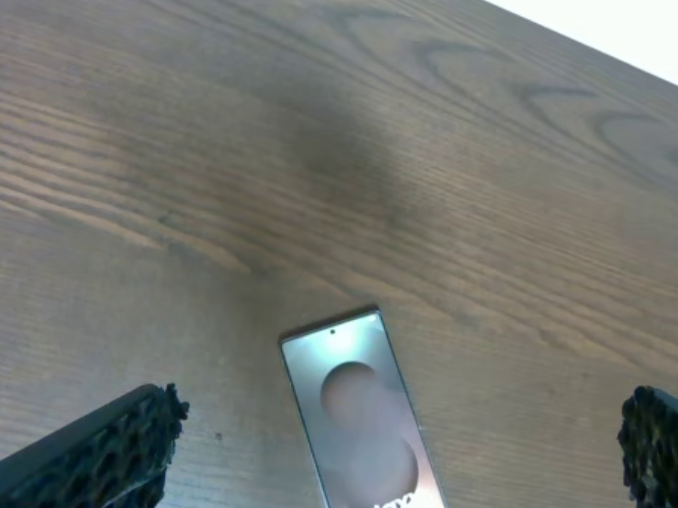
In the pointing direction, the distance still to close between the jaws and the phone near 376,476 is 0.16 m.
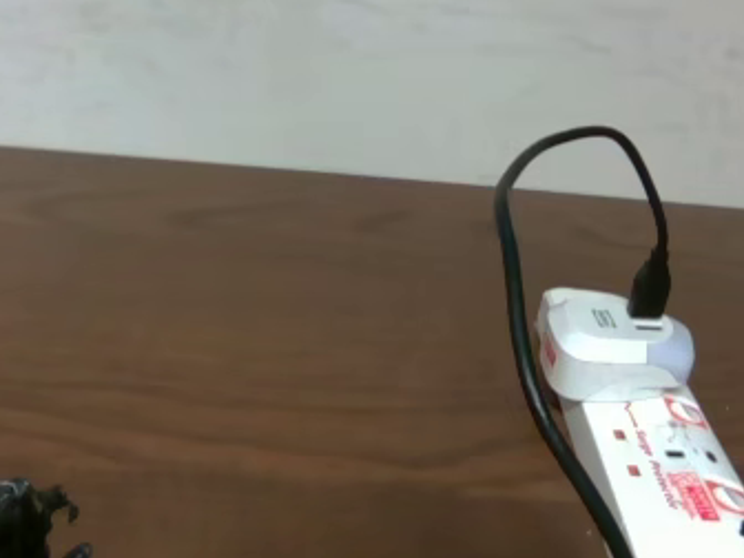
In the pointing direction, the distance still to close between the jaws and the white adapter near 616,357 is 0.22 m.
